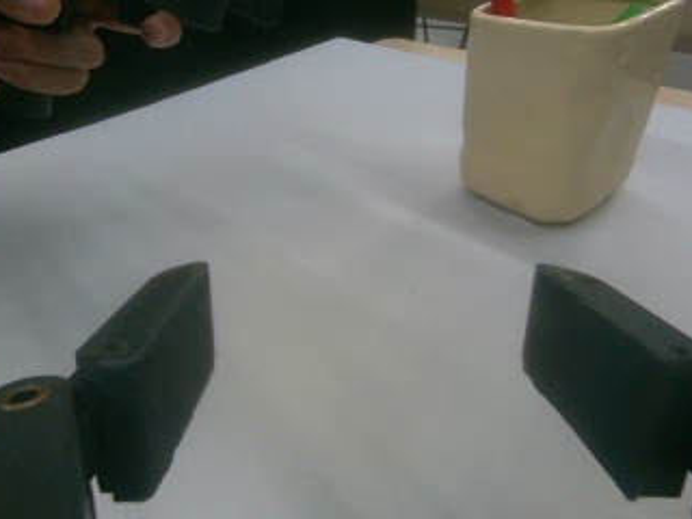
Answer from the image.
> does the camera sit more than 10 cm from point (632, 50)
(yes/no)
yes
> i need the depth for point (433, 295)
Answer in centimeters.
around 25 cm
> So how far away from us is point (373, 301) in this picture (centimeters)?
around 25 cm
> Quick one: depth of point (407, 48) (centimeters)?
around 64 cm
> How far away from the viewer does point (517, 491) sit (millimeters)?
around 169 mm
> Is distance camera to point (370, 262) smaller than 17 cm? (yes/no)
no
